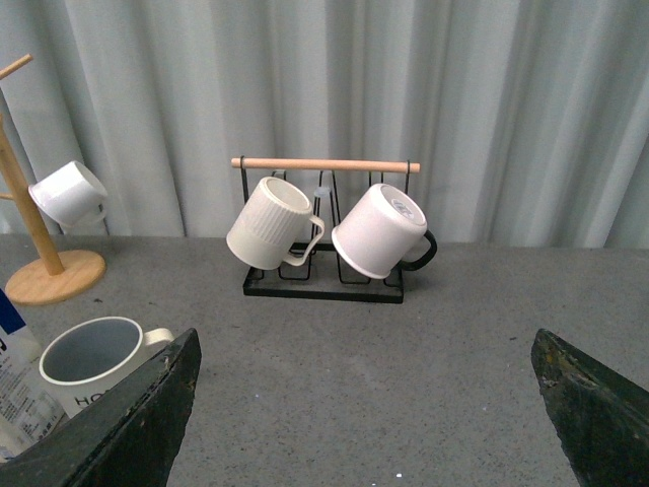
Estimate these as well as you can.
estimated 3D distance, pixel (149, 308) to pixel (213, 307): 8.8 centimeters
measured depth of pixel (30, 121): 61.0 centimeters
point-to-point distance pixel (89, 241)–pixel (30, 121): 21.2 centimeters
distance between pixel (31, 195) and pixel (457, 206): 64.0 centimeters
